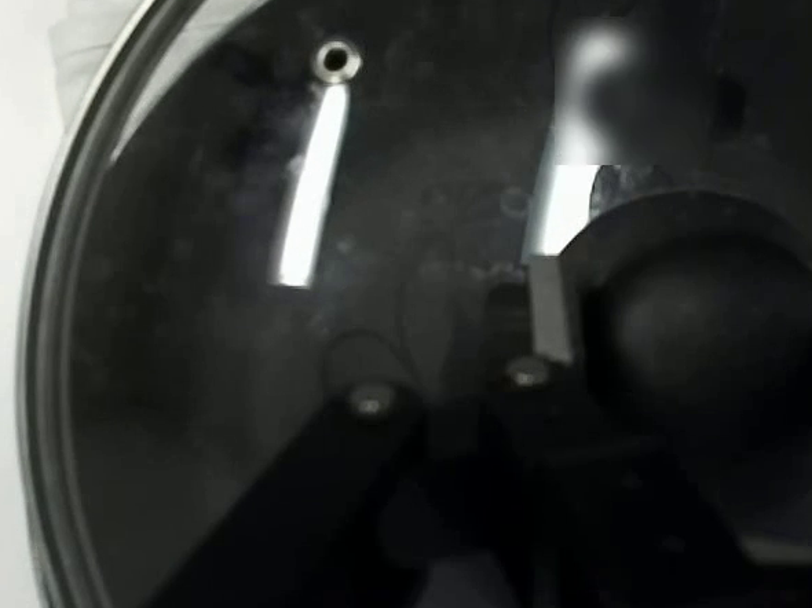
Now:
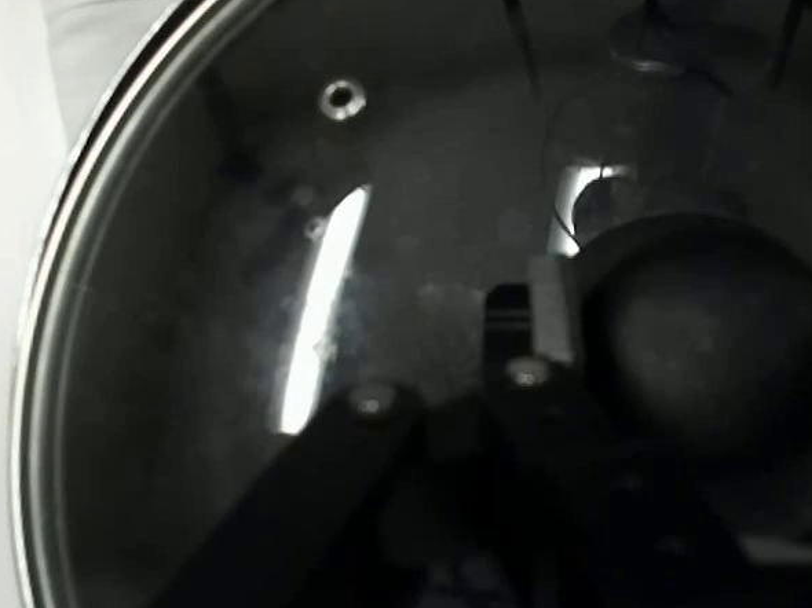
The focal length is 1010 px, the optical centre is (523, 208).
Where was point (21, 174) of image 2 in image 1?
[32, 204]
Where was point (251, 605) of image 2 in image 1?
on the gripper
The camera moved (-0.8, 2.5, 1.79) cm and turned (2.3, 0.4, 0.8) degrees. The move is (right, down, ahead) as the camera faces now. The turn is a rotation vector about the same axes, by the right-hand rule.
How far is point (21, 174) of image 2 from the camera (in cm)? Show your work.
Same point in image 1: (32, 204)
Lens distortion: small
Without the rotation = (32, 204) rotated by (-2.3, -0.4, -0.8) degrees = (23, 252)
Disparity in y = 252 − 174 = 78 px
Pixels from centre = 252 − 208 = 44 px
Depth = (focal length × move down − pixels from centre × move ahead) / disparity = (1010 × 2.5 − 44 × 1.79) / 78 = (2525 − 78.76) / 78 = 2446.24 / 78 = 31.4 cm
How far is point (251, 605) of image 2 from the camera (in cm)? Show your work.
Same point in image 1: it moves with the camera, so can't triangulate
Depth ≈ 8.7 cm
